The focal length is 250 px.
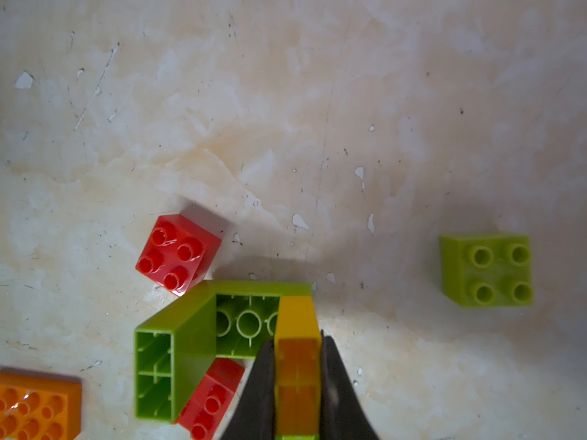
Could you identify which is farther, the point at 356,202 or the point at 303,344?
the point at 356,202

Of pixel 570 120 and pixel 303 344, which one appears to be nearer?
pixel 303 344

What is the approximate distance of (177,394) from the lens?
0.094 metres

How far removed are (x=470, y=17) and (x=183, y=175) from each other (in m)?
0.182

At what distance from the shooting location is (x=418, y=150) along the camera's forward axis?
0.136m

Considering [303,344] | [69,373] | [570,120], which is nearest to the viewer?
[303,344]

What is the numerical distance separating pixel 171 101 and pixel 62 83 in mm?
76

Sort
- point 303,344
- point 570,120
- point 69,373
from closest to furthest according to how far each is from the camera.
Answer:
point 303,344 → point 570,120 → point 69,373

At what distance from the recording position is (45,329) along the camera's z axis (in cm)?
16.6

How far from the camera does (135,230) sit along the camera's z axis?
6.14 inches

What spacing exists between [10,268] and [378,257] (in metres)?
0.239

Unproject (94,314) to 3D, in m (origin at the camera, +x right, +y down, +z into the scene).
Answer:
(-0.128, 0.057, 0.161)

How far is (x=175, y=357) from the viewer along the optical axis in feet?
0.304

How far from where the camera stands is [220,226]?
150 millimetres

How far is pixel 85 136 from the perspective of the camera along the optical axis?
15.6cm

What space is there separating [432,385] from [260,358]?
0.398 feet

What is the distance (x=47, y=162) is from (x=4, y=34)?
8.5 centimetres

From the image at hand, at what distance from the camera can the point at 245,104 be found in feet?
0.476

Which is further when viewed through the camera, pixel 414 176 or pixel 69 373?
pixel 69 373

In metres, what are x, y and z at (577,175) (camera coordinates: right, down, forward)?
(0.150, -0.022, 0.129)

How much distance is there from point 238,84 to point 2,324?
8.54 inches

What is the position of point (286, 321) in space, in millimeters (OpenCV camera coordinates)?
(-2, 34, 91)

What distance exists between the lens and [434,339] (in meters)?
0.140
